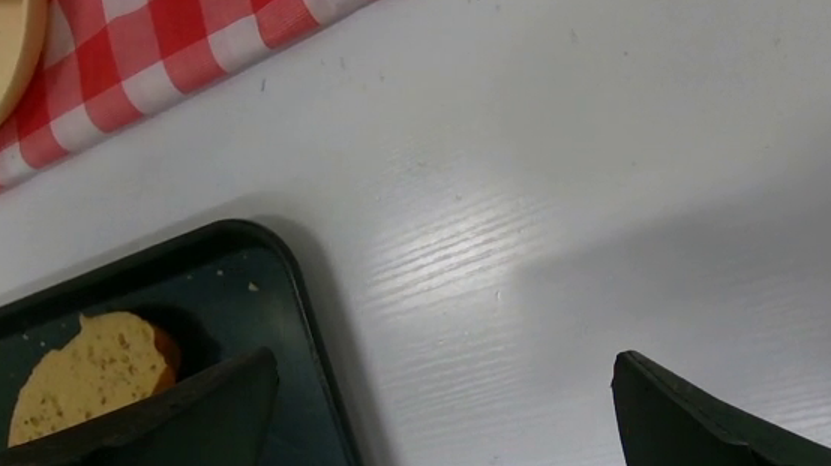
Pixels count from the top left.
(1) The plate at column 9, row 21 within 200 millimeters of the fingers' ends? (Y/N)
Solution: N.
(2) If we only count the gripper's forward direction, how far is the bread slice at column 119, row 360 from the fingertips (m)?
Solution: 0.094
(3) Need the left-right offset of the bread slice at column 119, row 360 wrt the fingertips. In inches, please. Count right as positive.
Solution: -7.3
